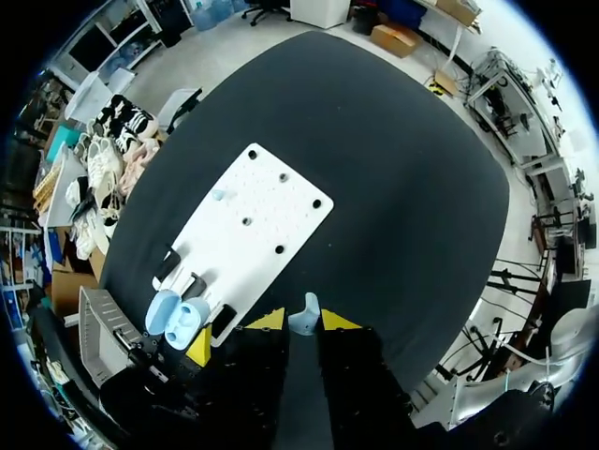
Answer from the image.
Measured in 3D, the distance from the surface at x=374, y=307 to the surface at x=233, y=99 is 0.44 meters.
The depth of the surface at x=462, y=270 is 0.28 meters.
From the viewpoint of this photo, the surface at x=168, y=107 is 1.03 meters away.
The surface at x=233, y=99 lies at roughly 0.29 meters from the camera.
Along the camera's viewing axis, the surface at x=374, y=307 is 0.28 meters out.
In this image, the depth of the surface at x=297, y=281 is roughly 0.28 meters.
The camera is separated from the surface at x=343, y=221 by 0.28 meters.
